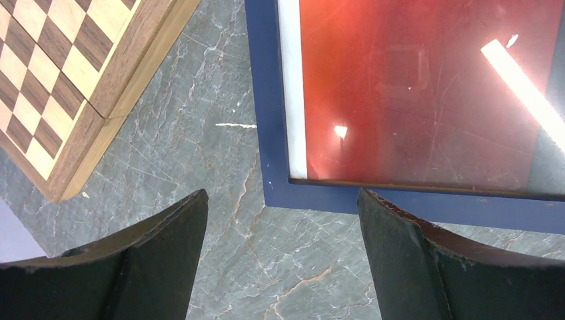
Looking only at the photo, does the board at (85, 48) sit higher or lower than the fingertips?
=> Higher.
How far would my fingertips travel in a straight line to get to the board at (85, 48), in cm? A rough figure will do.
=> 20 centimetres.
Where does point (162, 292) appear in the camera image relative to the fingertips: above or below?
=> Below.
